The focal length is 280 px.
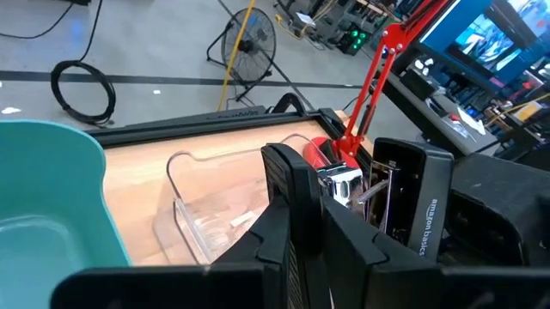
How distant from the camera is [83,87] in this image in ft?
4.959

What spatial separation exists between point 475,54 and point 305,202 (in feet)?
3.816

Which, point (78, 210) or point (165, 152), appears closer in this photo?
point (78, 210)

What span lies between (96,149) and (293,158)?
0.213m

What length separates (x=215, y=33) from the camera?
2.791 m

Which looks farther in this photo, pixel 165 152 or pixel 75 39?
pixel 75 39

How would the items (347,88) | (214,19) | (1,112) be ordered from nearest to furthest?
(1,112)
(214,19)
(347,88)

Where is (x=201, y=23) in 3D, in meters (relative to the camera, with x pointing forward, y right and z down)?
(2.776, -0.760, -1.343)

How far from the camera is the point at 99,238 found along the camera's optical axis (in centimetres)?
26.1

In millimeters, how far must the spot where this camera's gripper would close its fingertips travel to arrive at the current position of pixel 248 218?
322

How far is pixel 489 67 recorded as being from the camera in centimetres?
104.5

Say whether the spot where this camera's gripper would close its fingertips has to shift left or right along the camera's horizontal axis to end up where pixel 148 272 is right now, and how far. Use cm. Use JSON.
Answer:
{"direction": "left", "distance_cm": 2.7}

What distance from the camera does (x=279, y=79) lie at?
9.524 ft

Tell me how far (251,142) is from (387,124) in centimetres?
302.8

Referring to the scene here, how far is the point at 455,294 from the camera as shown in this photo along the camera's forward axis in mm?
36

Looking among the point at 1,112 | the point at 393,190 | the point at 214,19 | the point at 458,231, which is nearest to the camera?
the point at 393,190

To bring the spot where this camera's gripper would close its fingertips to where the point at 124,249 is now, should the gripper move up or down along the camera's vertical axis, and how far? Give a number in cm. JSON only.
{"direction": "down", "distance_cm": 5.7}

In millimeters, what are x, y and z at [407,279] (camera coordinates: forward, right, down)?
(46, 22, 20)

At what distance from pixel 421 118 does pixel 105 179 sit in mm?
895

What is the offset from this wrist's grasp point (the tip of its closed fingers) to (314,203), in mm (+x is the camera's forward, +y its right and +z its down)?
(-14, 3, -3)

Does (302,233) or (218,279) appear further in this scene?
(302,233)

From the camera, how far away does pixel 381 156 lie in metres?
0.120

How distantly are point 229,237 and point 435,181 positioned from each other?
1.036ft

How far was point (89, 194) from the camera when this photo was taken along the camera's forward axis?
0.261m

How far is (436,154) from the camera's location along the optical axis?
0.105 metres

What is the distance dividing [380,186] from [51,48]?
209.6 cm

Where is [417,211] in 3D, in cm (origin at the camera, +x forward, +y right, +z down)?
(10.9, 5.5, 2.1)
